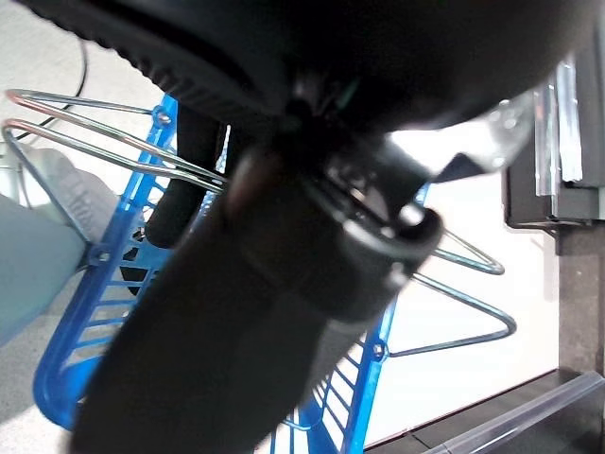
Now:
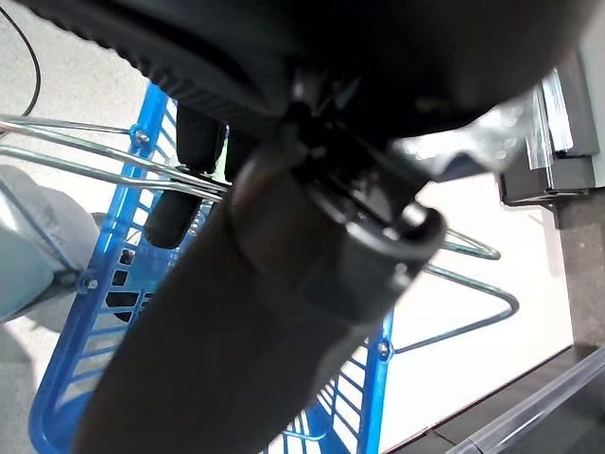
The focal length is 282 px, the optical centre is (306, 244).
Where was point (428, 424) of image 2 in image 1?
[408, 427]
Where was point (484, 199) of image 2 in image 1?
[488, 218]
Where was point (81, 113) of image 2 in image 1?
[118, 100]
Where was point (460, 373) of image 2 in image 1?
[444, 382]
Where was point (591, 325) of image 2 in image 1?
[577, 352]
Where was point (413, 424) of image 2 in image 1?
[393, 424]
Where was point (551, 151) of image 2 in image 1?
[559, 180]
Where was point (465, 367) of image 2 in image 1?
[449, 377]
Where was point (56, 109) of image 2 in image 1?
[97, 93]
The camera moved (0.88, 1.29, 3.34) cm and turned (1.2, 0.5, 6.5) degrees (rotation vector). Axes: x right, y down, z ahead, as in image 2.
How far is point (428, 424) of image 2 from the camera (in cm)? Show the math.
In image 1: (408, 427)
Lens distortion: small
Corrected for the turn = (408, 427) rotated by (-1.2, -0.5, -6.5) degrees = (427, 422)
Shift in y = 422 - 424 = -2 px, too small to triangulate
Estimated depth ~ 72.1 cm
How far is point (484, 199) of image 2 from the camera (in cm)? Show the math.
In image 1: (488, 218)
Lens distortion: small
Corrected for the turn = (488, 218) rotated by (-1.2, -0.5, -6.5) degrees = (480, 204)
Shift in y = 204 - 199 = 5 px, too small to triangulate
Estimated depth ~ 89.7 cm
